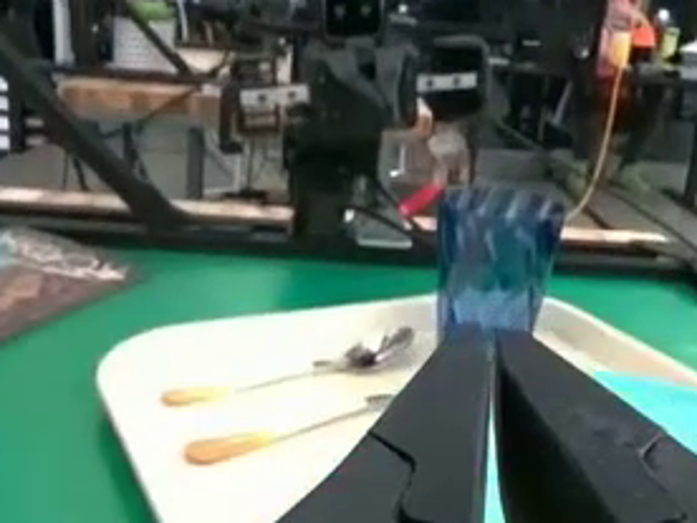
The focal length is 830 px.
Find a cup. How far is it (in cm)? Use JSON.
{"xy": [501, 223], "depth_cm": 54.7}
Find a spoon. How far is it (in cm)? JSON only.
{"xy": [367, 354], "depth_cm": 55.7}
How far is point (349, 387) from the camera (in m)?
0.526
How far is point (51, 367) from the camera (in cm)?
52.6
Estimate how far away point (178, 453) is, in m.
0.439
